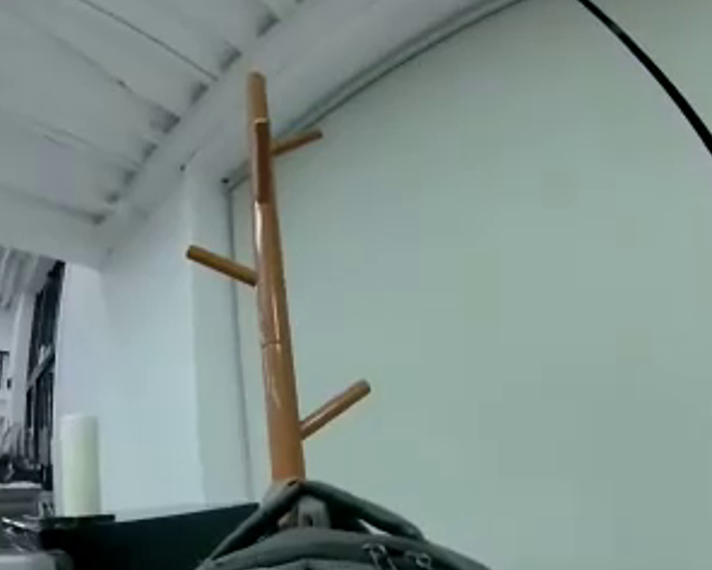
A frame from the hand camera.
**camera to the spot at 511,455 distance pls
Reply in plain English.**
Relative to the camera, the spot at 511,455 sits at a depth of 82 centimeters.

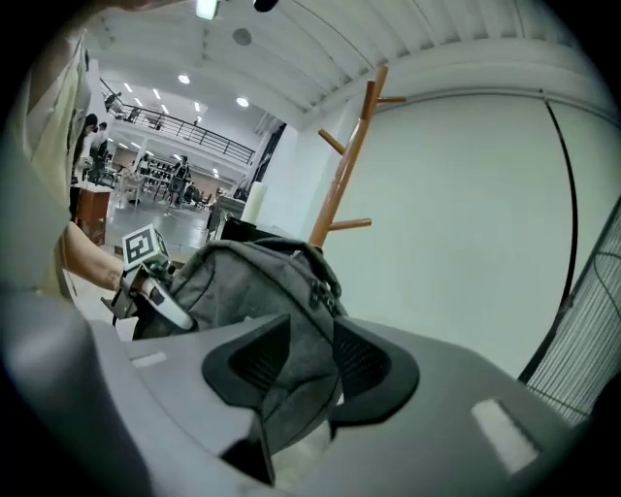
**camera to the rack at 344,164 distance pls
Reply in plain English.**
Relative to the camera, the rack at 344,164 sits at a depth of 30 centimeters.

